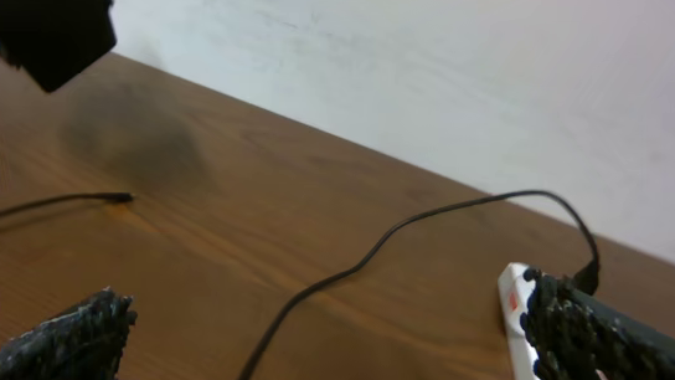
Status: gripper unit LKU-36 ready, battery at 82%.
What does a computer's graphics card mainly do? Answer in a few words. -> Renders images for display
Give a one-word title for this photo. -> Cables
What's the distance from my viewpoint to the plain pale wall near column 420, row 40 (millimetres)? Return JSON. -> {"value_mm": 543}
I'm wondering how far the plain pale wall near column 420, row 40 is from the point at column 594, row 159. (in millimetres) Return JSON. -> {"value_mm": 289}
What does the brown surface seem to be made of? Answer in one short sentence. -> It seems to be made of wood or a wood-look material.
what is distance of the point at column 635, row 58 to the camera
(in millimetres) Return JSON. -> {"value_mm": 502}
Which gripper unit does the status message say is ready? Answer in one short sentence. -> The gripper unit that is ready is LKU-36.
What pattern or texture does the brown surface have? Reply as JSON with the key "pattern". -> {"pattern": "wood grain"}
